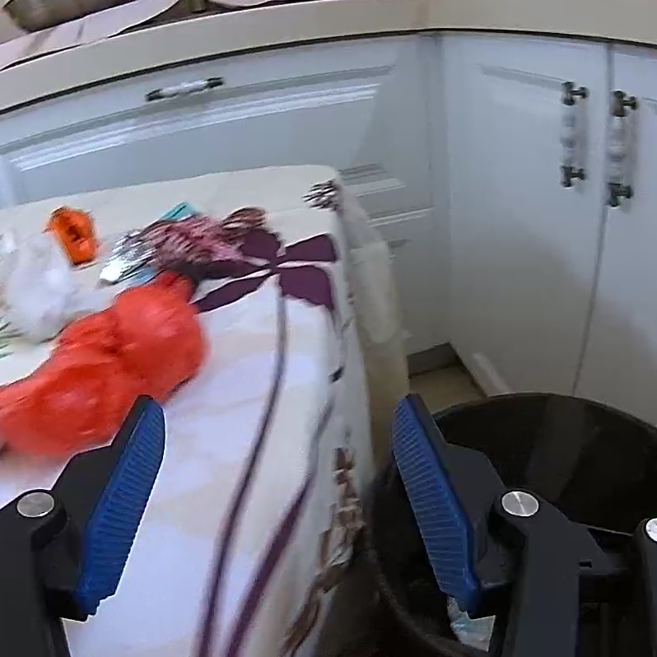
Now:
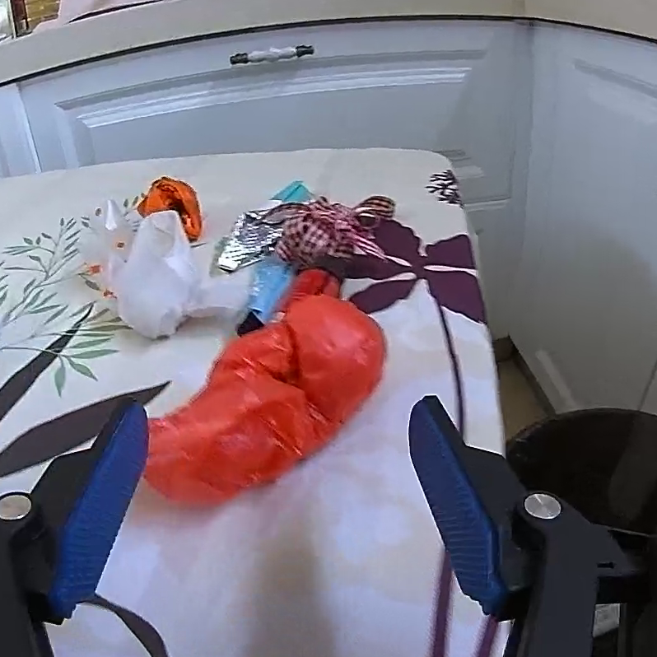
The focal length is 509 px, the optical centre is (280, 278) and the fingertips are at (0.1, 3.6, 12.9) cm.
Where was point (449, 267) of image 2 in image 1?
[302, 262]
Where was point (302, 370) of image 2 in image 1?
[120, 345]
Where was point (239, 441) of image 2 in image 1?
[61, 401]
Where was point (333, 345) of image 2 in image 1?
[145, 323]
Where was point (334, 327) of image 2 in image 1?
[150, 310]
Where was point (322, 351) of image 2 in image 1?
[135, 329]
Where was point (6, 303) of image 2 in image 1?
out of view
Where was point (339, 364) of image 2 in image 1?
[147, 338]
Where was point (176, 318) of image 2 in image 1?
[55, 321]
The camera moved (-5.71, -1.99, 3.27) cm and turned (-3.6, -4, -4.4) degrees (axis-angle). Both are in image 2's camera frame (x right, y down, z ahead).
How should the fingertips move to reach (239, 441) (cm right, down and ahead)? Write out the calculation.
In image 1: (61, 401)
Lens distortion: too large to triangulate
Depth by eye ≈ 14.2 cm
Right of the camera ≈ -1.2 cm
Down from the camera ≈ 4.7 cm
From the fingertips = (right, down, depth) - fingertips = (-1.2, 4.7, 14.2) - (0.1, 3.6, 12.9) = (-1.3, 1.1, 1.3) cm
Would the fingertips close on that exact spot? maybe
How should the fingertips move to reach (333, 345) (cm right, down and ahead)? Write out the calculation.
In image 1: (145, 323)
Lens distortion: small
With the camera's turn undone = (145, 323) rotated by (3.6, 4, 4.4) degrees = (181, 282)
Disparity in x = 181 - 333 = -152 px
Pixels from centre = 181 - 280 = -99 px
Depth = (focal length * move right - pixels from centre * move ahead) / disparity = (509 * (-5.71) - (-99) * 3.27) / (-152) = (-2906.39 - (-323.73)) / (-152) = -2582.66 / (-152) = 17.0 cm
Right of the camera = (x - centre x) * depth / focal length = (333 - 280) * 17.0 / 509 = 1.8 cm
Down from the camera = (y - centre y) * depth / focal length = (345 - 278) * 17.0 / 509 = 2.2 cm
From the fingertips = (right, down, depth) - fingertips = (1.8, 2.2, 17.0) - (0.1, 3.6, 12.9) = (1.7, -1.4, 4.1) cm
Would the fingertips close on that exact spot? no
